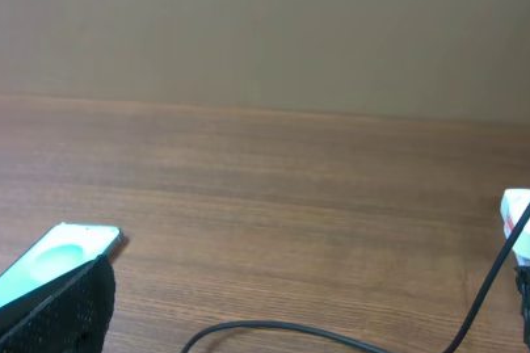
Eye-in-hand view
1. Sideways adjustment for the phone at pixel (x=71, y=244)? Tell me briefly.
Something like 0.217m left.
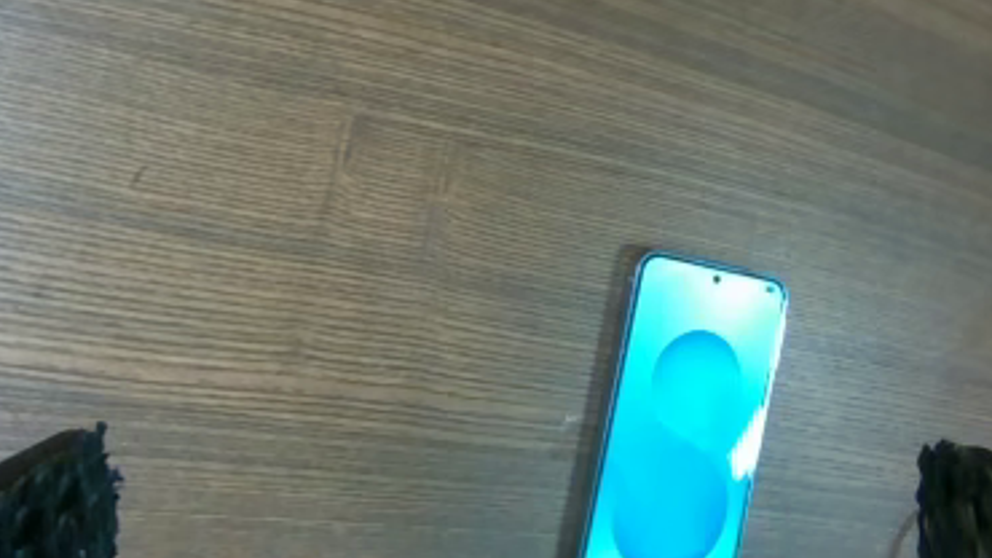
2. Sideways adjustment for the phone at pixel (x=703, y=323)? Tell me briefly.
Something like 0.066m right.
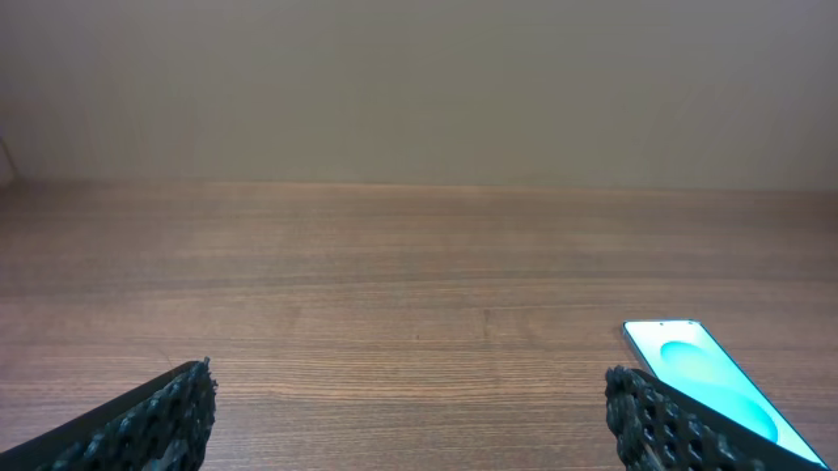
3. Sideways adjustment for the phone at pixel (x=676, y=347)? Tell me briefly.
Something like 0.209m right.
